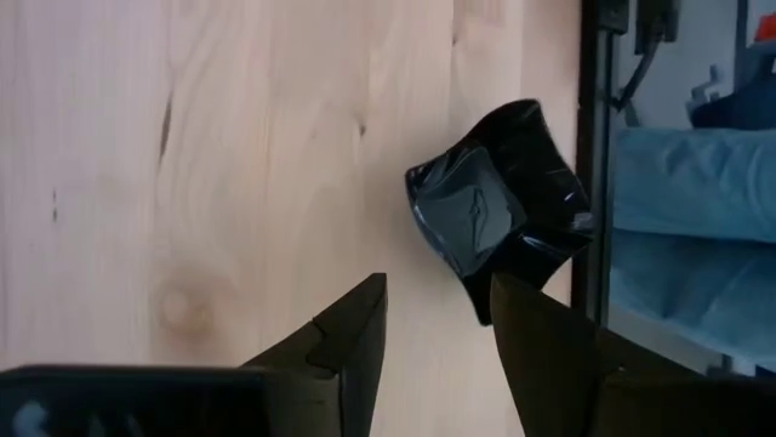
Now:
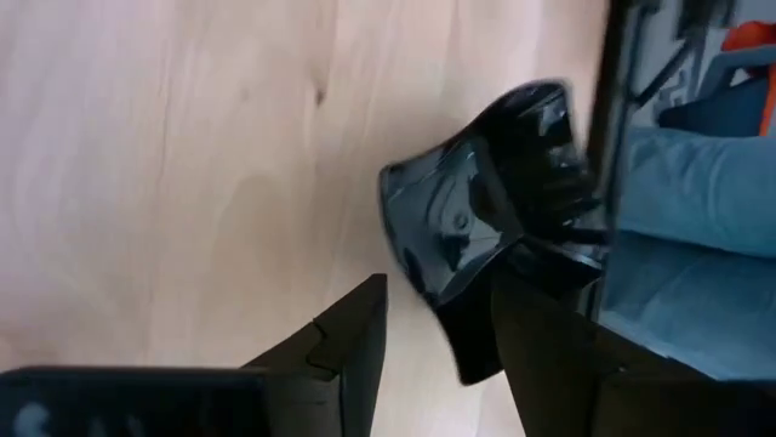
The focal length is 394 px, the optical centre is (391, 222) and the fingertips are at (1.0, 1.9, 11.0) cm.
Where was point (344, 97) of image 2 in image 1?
[379, 128]
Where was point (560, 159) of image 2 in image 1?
[547, 160]
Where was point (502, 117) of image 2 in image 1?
[494, 129]
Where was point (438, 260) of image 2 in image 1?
[459, 241]
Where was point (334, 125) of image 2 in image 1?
[374, 148]
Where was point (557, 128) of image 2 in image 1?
[540, 135]
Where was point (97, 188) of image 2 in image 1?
[229, 204]
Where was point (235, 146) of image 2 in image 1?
[310, 169]
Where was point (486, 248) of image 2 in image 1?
[499, 230]
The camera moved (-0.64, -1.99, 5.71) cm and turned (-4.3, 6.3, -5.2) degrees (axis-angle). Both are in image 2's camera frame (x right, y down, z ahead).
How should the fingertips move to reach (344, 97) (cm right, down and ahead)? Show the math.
Same point in image 1: (379, 128)
Lens distortion: small
With the camera's turn undone = (379, 128) rotated by (4.3, -6.3, 5.2) degrees = (345, 92)
Disparity in y = 92 - 97 = -5 px, too small to triangulate
Depth ≈ 14.7 cm
Right of the camera = (x - centre x) × depth / focal length = (344 - 391) × 14.7 / 394 = -1.8 cm
Down from the camera = (y - centre y) × depth / focal length = (97 - 222) × 14.7 / 394 = -4.7 cm
From the fingertips = (right, down, depth) - fingertips = (-1.8, -4.7, 14.7) - (1.0, 1.9, 11.0) = (-2.8, -6.6, 3.7) cm
Between the fingers? no
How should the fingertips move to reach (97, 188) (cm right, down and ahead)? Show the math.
Same point in image 1: (229, 204)
Lens distortion: small
With the camera's turn undone = (229, 204) rotated by (4.3, -6.3, 5.2) degrees = (178, 155)
Disparity in x = 178 - 97 = 81 px
Pixels from centre = 178 - 391 = -213 px
Depth = (focal length × move right - pixels from centre × move ahead) / disparity = (394 × (-0.64) - (-213) × 5.71) / 81 = (-252.16 - (-1216.23)) / 81 = 964.07 / 81 = 11.9 cm
Right of the camera ≈ -9.0 cm
Down from the camera ≈ -1.1 cm
From the fingertips = (right, down, depth) - fingertips = (-9.0, -1.1, 11.9) - (1.0, 1.9, 11.0) = (-10.0, -3.0, 0.9) cm
Between the fingers? no
